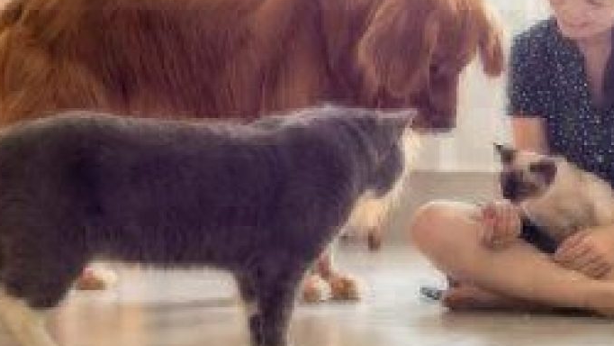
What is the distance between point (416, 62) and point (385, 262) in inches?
45.9

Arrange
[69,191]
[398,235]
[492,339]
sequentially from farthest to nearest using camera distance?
1. [398,235]
2. [492,339]
3. [69,191]

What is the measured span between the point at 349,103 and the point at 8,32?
63 centimetres

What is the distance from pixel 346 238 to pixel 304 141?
240 centimetres

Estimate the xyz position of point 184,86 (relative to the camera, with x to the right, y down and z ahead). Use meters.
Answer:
(-0.22, -0.15, 2.16)

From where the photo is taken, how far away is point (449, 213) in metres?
2.00

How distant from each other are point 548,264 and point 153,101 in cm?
75

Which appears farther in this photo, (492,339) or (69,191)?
(492,339)

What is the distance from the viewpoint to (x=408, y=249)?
3668mm

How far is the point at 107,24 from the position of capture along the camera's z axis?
84.4 inches

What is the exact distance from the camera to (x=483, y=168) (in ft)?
12.9

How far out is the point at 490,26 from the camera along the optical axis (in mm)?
2167

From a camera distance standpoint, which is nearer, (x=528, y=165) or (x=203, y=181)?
(x=203, y=181)

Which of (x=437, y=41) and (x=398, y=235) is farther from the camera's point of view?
(x=398, y=235)

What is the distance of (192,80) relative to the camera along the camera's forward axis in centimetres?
215

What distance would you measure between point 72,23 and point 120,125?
2.65 feet

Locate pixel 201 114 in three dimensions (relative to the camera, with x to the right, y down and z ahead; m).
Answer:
(-0.19, -0.10, 2.18)

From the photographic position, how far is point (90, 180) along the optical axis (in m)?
1.35

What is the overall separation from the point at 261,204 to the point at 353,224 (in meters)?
0.76

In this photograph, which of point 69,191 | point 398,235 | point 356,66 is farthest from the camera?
point 398,235

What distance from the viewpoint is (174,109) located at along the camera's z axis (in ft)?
7.15

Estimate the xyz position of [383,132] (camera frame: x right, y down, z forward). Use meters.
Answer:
(0.10, -0.05, 1.51)

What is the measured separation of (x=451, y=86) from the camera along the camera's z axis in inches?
84.3
